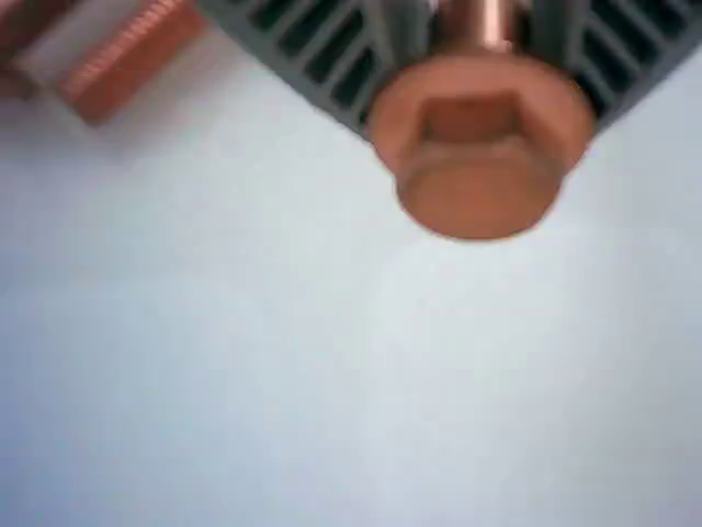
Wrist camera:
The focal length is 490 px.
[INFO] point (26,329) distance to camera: 8 inches
